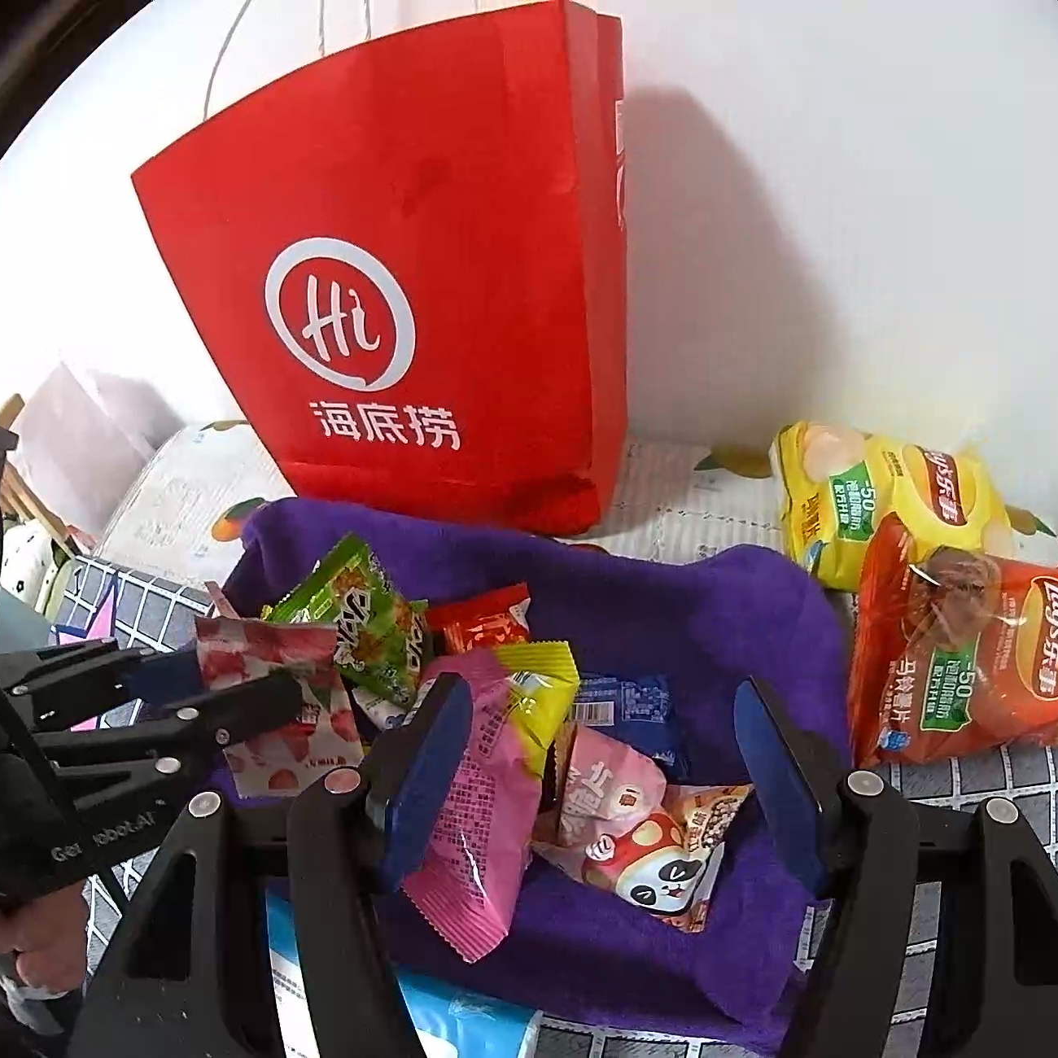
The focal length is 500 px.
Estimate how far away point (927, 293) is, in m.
0.232
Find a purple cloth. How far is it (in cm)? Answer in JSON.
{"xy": [583, 956], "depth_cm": 16.4}
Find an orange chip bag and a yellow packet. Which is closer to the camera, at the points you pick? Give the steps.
Orange chip bag: pixel (976, 652), depth ≈ 18.8 cm
Yellow packet: pixel (542, 670), depth ≈ 16.3 cm
Depths: 16.3 < 18.8
Closer to the camera: yellow packet
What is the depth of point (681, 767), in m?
0.209
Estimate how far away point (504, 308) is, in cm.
17.1
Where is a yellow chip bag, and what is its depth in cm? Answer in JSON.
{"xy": [840, 475], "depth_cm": 25.3}
